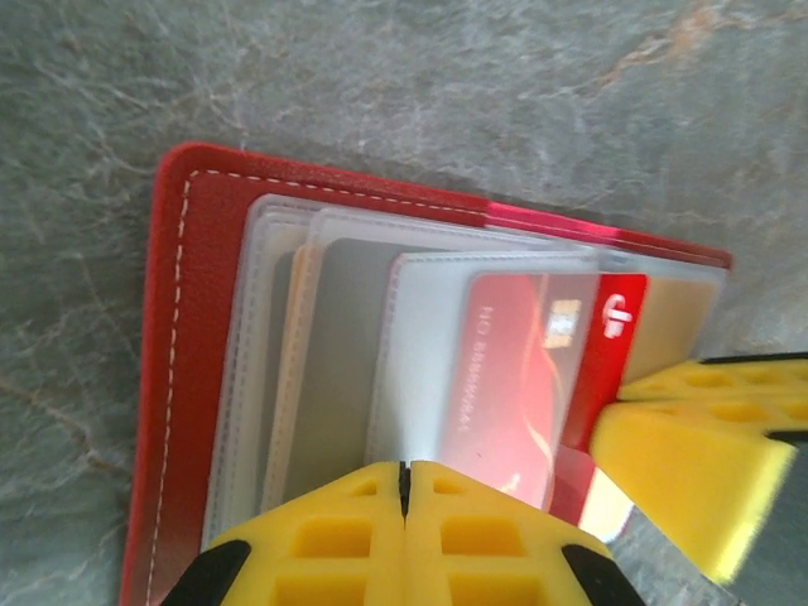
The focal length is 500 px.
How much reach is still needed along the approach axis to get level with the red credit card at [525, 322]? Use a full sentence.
The axial distance from the jaws to the red credit card at [525, 322] is 2.3 centimetres.
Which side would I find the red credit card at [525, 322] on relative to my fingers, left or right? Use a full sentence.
To bring the tool in line with the red credit card at [525, 322], nudge it right.
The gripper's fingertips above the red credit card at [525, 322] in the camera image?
No.
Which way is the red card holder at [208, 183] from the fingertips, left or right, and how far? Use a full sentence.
With respect to the gripper tips, the lateral displacement of the red card holder at [208, 183] is 2.8 centimetres to the left.
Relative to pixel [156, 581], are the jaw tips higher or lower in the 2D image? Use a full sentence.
The jaw tips are higher in the 2D image.
